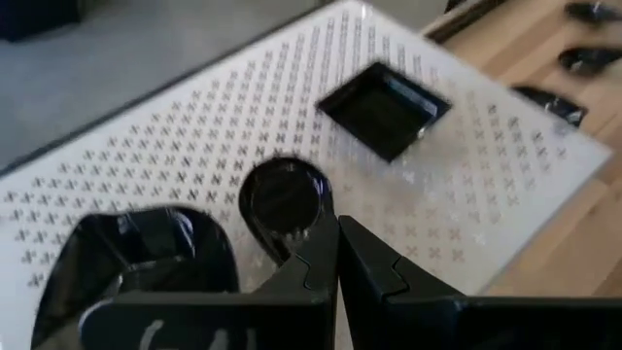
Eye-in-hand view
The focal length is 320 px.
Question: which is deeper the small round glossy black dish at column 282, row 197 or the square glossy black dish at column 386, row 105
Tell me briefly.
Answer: Looks like the square glossy black dish.

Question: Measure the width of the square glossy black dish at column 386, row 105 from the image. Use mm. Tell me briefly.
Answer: That'd be about 59 mm.

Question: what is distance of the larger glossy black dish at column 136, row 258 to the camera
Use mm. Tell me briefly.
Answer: About 156 mm.

